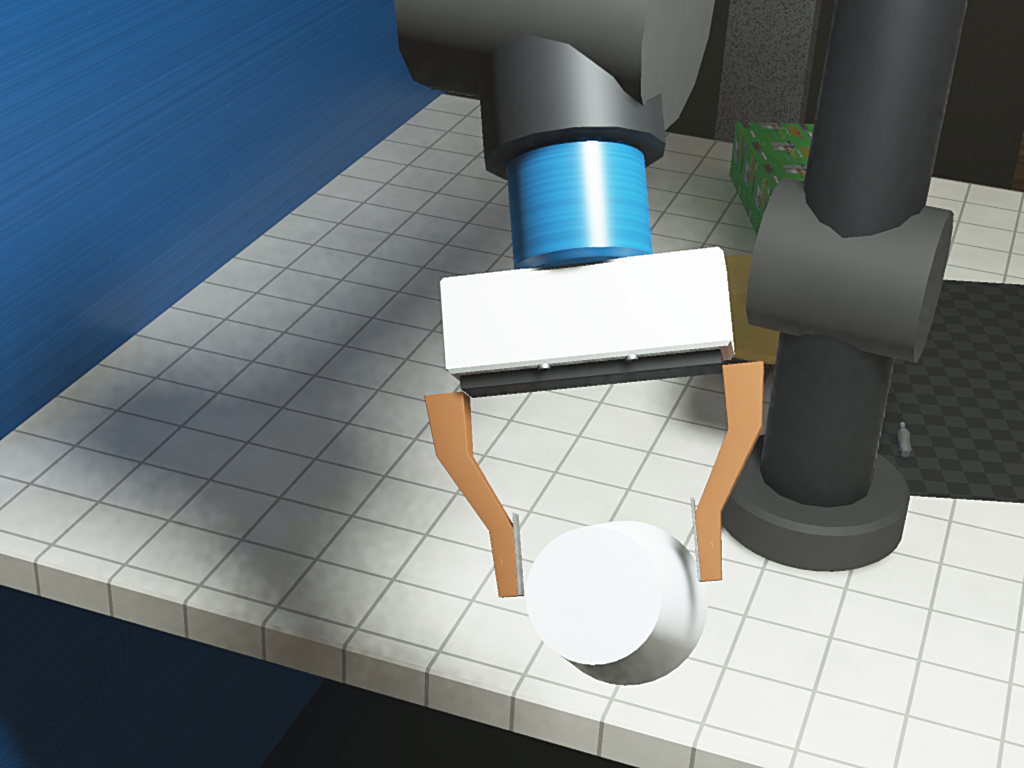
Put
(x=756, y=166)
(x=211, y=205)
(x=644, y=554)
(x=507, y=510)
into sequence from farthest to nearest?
(x=756, y=166) → (x=211, y=205) → (x=507, y=510) → (x=644, y=554)

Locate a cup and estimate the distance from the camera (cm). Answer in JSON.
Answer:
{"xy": [618, 601], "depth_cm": 55.2}

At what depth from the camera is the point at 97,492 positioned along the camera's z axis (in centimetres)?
106.7

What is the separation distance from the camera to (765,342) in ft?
4.237

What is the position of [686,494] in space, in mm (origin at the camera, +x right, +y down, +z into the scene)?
(121, 76, 1098)

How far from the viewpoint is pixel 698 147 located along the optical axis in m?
1.682

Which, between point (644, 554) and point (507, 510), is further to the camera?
point (507, 510)

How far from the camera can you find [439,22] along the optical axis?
0.625 metres

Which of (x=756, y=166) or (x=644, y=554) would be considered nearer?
(x=644, y=554)

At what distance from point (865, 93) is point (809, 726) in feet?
1.187

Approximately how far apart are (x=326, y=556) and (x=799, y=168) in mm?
684

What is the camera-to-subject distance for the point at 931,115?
36.17 inches

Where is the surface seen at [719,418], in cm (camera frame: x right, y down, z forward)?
(15.6, 2.6, 119.1)

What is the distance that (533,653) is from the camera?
94.1 cm

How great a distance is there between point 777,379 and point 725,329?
1.408ft

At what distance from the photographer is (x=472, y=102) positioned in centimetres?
177.1

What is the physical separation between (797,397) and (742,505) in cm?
8.3

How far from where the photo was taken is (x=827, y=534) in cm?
100.7
